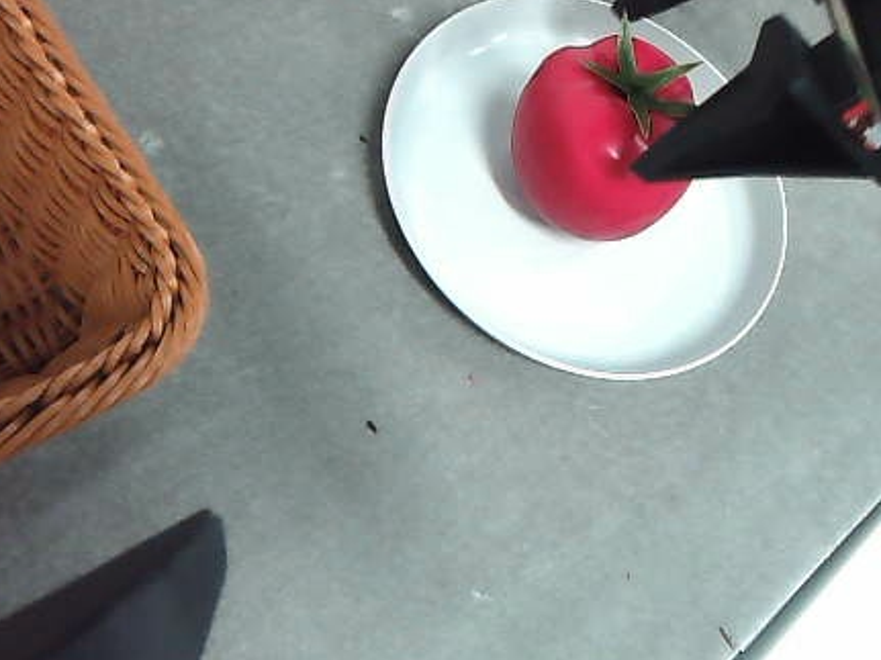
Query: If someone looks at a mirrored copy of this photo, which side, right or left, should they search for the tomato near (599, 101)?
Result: left
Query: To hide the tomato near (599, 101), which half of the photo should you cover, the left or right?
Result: right
